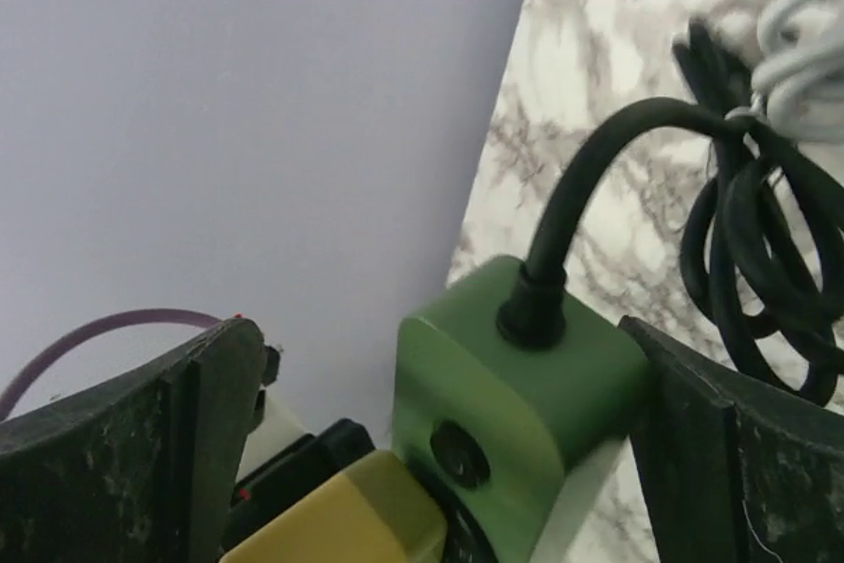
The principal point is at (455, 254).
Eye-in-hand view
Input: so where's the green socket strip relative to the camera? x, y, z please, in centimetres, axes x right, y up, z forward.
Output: (1.0, -2.9, 11.1)
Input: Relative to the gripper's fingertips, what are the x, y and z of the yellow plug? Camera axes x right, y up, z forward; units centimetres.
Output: (-1.8, -4.8, -0.4)
